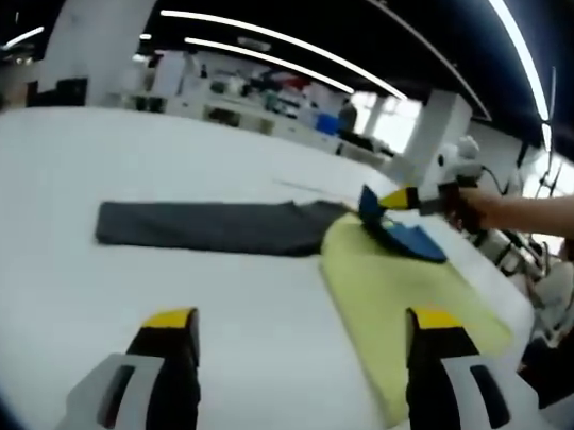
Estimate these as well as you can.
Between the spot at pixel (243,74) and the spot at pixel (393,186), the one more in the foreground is the spot at pixel (393,186).
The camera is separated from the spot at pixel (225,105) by 217 cm.
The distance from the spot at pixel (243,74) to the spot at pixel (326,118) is 401 cm.
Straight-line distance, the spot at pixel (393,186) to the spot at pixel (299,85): 568 cm.
